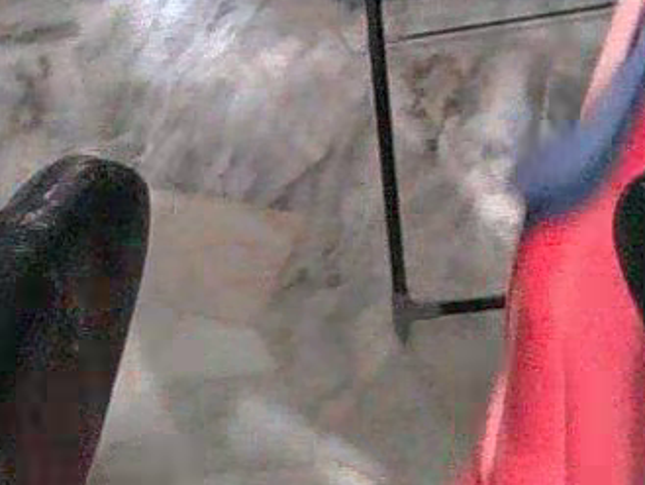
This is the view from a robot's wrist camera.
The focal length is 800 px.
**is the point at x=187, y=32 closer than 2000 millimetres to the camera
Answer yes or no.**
yes

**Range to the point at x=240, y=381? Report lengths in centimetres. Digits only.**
91.6

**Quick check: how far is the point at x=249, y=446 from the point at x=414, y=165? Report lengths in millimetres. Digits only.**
440

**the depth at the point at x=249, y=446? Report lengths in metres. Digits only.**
0.868

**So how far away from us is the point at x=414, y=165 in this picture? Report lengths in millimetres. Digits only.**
1095

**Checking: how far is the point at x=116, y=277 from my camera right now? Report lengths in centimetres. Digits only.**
9.1

